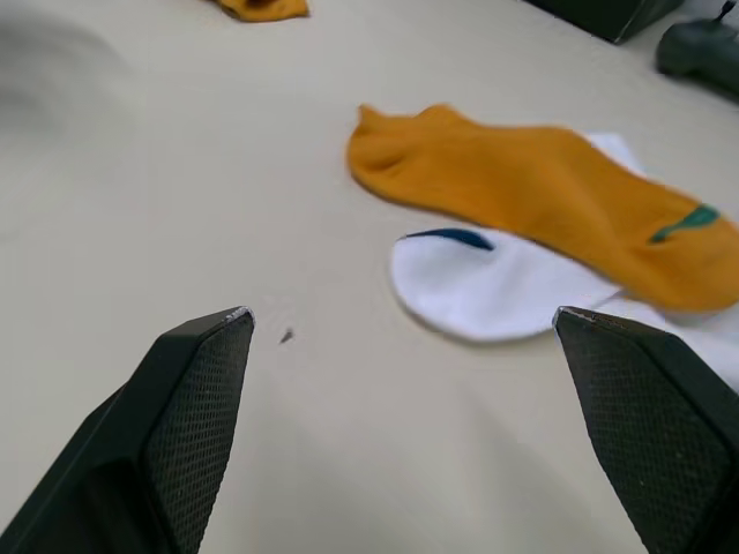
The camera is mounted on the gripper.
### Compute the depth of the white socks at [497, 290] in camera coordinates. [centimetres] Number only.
20.2

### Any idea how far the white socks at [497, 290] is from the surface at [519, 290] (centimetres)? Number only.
1.0

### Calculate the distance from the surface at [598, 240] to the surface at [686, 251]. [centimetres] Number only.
4.3

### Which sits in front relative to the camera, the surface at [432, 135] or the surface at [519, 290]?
surface at [519, 290]

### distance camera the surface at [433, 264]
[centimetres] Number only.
20.7

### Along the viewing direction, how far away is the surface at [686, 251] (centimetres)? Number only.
22.4

